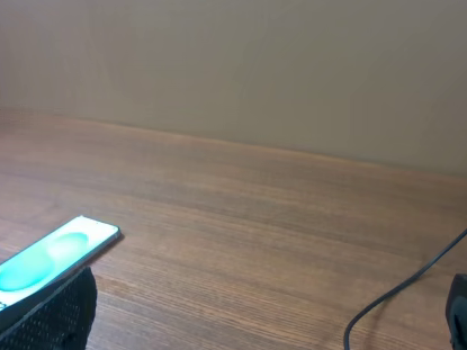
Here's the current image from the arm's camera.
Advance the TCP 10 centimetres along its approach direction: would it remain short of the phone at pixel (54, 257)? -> Yes
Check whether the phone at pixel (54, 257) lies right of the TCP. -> No
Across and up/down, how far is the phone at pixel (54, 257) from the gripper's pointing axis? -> 22.2 centimetres to the left / 17.4 centimetres down
